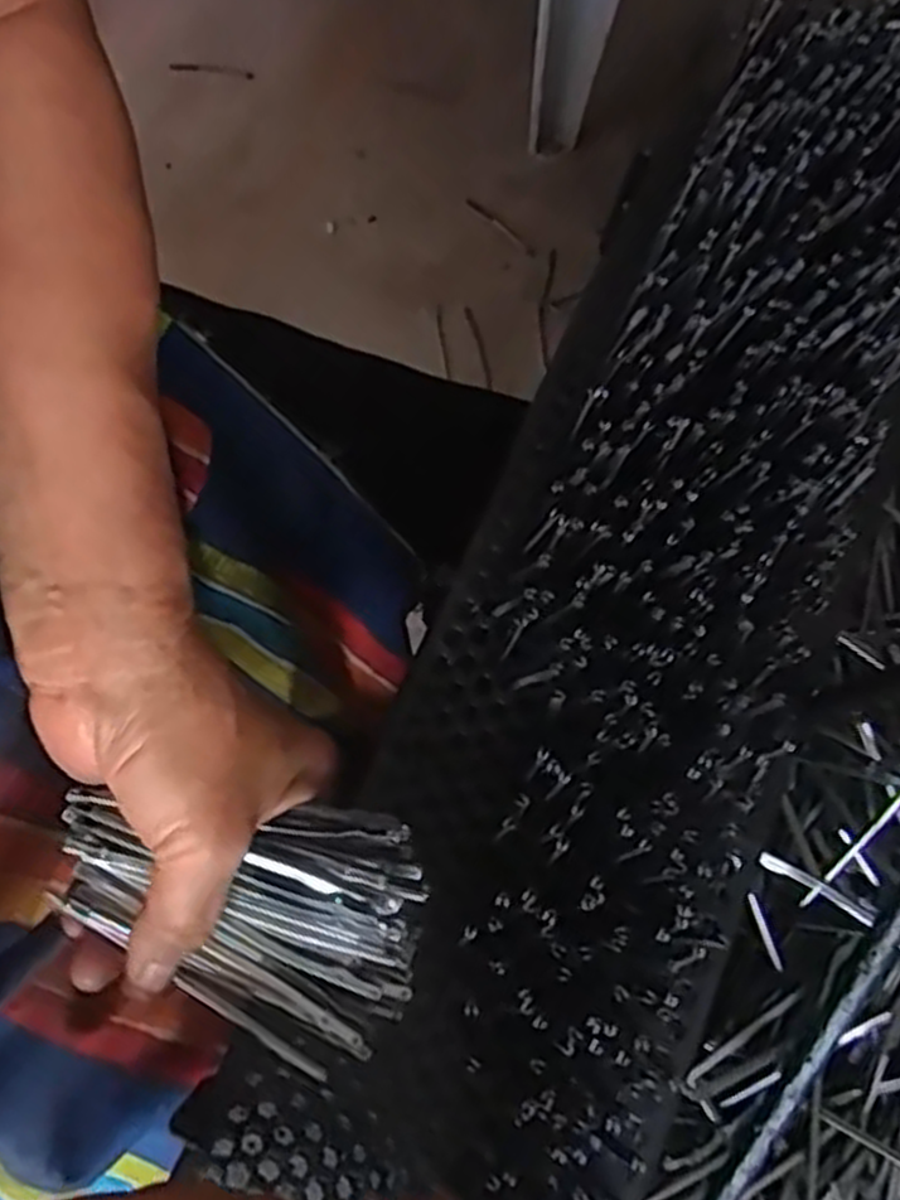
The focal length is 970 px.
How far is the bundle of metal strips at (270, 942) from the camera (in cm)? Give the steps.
Endpoints: (57, 905), (425, 905)
True span ≈ 11.7 cm
Apparent span = 425 - 57 = 368 px
Depth = focal length * true span / apparent span = 970 * 11.7 / 368 = 30.8 cm
